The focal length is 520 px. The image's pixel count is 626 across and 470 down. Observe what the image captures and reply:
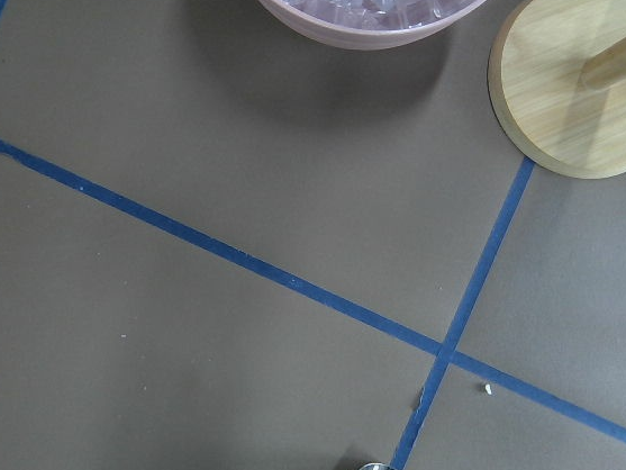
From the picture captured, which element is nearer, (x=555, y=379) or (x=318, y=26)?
(x=318, y=26)

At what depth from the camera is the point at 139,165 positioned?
371 millimetres

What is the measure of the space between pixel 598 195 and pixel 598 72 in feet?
0.296

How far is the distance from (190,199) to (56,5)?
0.567ft

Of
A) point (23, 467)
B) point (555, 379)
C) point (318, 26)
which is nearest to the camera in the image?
point (318, 26)

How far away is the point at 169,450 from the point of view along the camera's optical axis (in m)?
0.362

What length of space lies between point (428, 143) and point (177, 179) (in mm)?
187

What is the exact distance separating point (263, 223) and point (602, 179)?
259 mm

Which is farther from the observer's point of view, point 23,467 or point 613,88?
point 613,88

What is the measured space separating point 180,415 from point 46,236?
0.156 meters

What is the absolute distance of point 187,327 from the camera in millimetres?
368

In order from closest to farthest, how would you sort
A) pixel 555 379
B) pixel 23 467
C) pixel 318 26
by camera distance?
pixel 318 26, pixel 23 467, pixel 555 379

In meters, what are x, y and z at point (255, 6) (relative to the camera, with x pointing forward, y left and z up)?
(0.383, 0.043, 0.170)

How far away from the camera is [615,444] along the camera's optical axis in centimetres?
38.4

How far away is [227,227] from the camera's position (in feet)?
1.224

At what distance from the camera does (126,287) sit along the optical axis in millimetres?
366

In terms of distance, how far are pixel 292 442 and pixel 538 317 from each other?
20.0cm

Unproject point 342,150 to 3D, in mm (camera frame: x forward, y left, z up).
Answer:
(382, -22, 63)

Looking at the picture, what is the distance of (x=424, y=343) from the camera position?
378 mm

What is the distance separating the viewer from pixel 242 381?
36.8cm

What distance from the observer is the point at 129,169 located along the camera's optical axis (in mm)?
370

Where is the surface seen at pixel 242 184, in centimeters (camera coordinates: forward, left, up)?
(37.6, 5.1, 3.6)

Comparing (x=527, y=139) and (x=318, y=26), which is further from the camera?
(x=527, y=139)
